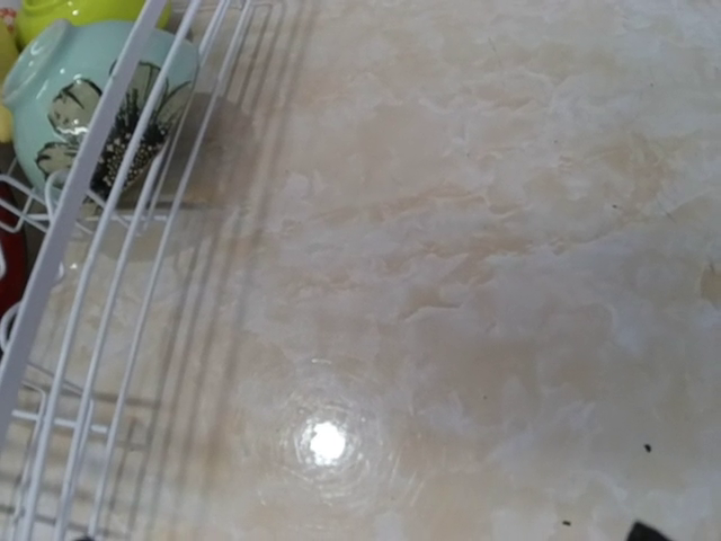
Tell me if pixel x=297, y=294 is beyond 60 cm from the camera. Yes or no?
No
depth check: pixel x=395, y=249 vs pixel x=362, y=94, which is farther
Pixel x=362, y=94
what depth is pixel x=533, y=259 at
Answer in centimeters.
Around 26.8 cm
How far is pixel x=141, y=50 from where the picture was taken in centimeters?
Around 22.0 cm
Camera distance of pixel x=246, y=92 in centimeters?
Around 34.8 cm
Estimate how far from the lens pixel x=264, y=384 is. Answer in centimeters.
Around 26.4 cm
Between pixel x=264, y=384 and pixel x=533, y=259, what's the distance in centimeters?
Around 14.1 cm
